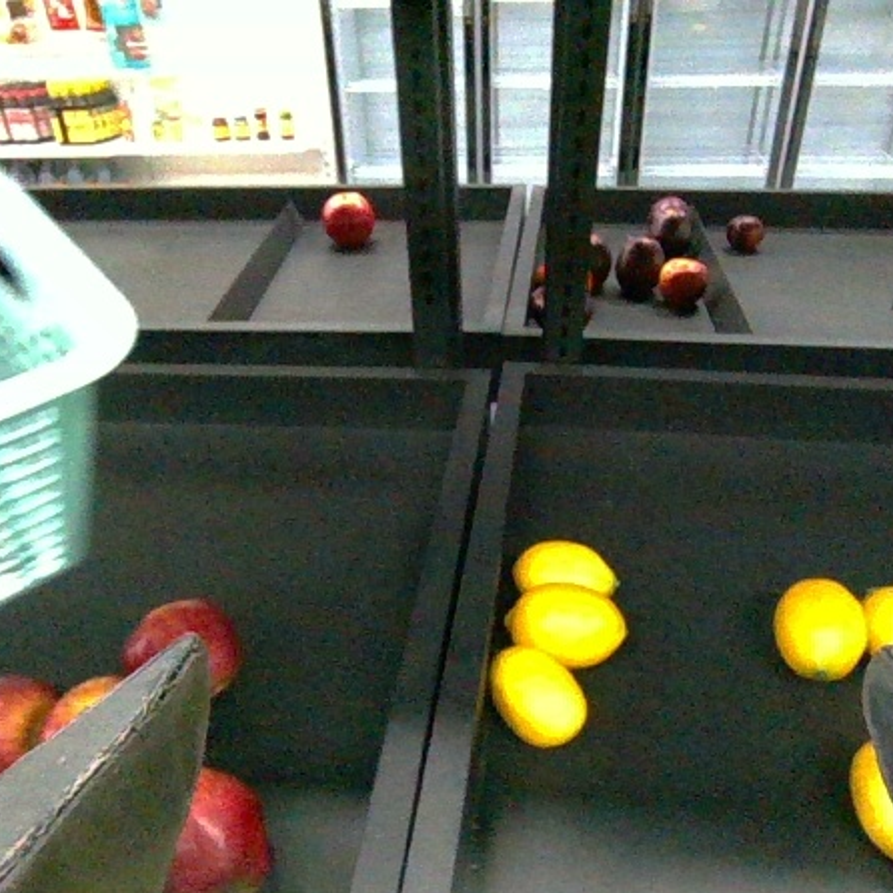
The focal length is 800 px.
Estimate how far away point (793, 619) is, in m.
0.62
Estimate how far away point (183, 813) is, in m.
0.09
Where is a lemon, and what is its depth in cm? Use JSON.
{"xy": [819, 621], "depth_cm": 61.3}
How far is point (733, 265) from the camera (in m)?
1.32
